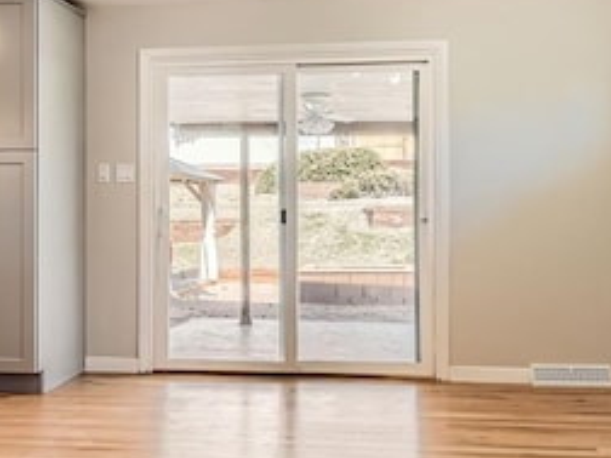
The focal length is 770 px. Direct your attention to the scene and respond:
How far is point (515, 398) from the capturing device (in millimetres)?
4225

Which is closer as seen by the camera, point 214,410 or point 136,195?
point 214,410

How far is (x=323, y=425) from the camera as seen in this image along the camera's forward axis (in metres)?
3.71

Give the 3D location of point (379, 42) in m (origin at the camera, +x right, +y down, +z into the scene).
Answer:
(0.45, -1.14, 4.66)

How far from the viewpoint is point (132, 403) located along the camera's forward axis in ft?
13.7

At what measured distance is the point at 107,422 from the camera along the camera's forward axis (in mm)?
3812

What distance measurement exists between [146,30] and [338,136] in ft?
4.57

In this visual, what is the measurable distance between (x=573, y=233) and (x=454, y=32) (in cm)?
139

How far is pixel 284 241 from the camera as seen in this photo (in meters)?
4.85

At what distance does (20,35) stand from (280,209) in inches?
71.0

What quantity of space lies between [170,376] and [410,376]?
148cm

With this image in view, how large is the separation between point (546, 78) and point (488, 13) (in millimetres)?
523

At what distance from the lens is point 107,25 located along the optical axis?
4.94 metres

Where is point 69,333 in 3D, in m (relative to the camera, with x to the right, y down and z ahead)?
(-1.44, 0.64, 4.80)

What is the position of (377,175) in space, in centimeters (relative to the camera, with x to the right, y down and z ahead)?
(45, -33, 476)

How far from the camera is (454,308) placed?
4.64m

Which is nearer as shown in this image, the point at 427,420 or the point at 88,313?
the point at 427,420

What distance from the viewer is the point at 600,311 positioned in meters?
4.51

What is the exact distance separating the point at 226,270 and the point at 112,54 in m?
1.56

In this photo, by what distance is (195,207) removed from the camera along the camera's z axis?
4951mm

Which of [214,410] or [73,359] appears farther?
[73,359]
